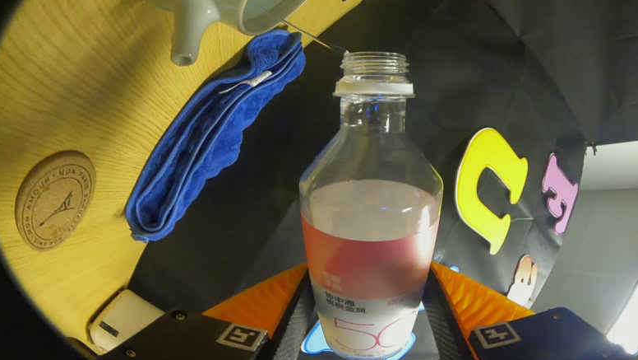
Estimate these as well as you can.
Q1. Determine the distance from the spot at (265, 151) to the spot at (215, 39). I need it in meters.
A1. 0.290 m

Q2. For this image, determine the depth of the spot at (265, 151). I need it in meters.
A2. 0.469 m

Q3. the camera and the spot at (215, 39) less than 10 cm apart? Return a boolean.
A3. false

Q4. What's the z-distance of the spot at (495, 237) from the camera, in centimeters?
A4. 62.9 cm

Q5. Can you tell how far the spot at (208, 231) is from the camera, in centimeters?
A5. 43.6 cm

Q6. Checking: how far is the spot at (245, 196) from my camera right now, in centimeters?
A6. 45.4 cm

